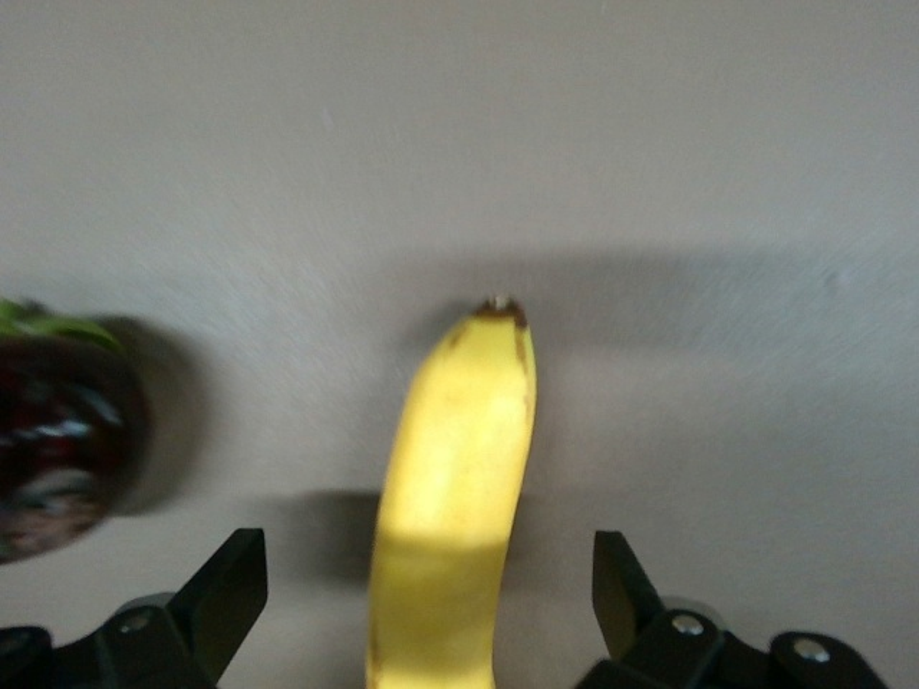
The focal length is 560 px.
Operator question: how far should I jog the arm left/right and up/down to center on the banana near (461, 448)?
Options: 10 millimeters to the right; 40 millimeters down | 10 millimeters to the right; 40 millimeters up
Answer:
10 millimeters to the right; 40 millimeters up
